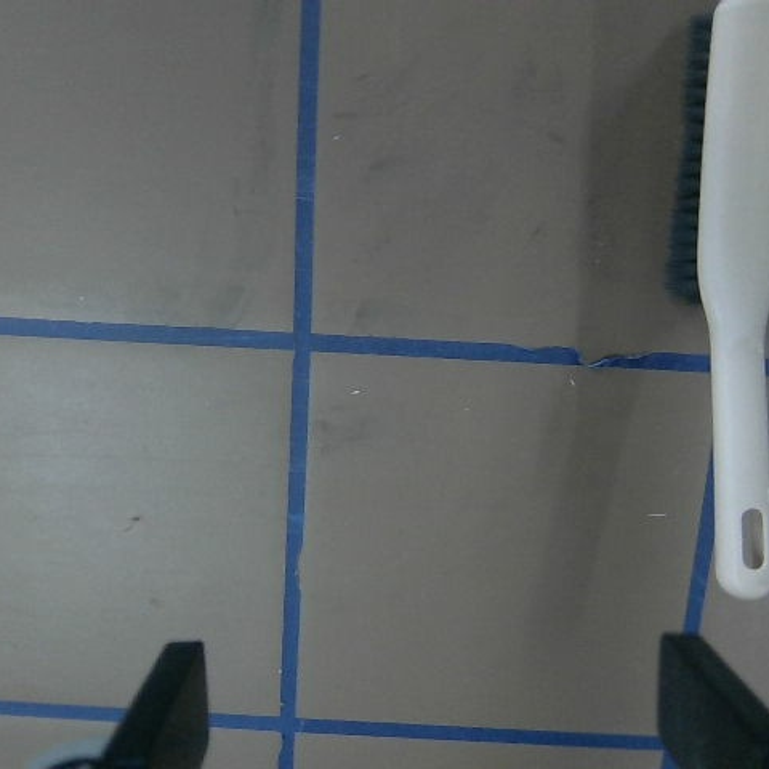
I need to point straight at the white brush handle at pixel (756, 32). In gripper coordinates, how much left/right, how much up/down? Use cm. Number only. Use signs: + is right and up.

15.7, 19.8

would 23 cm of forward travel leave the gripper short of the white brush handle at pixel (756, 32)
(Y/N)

N

